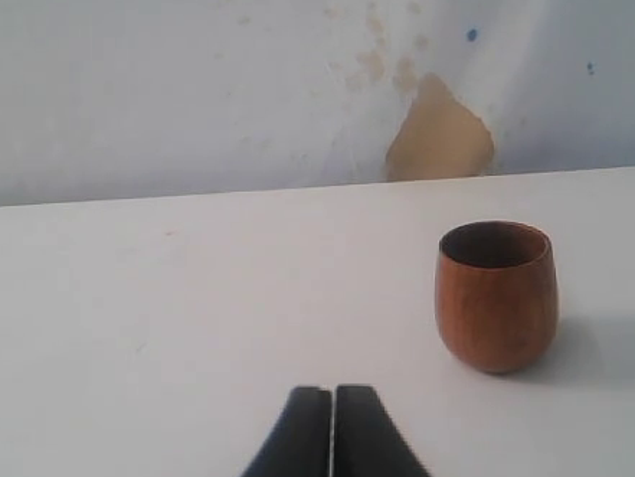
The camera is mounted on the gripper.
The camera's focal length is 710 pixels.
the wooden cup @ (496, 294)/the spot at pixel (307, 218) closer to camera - the wooden cup @ (496, 294)
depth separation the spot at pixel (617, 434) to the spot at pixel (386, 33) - 32.4 cm
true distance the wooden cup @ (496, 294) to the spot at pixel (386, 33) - 38.5 cm
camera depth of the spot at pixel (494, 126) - 73.9 cm
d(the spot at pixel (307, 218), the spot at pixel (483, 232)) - 25.5 cm
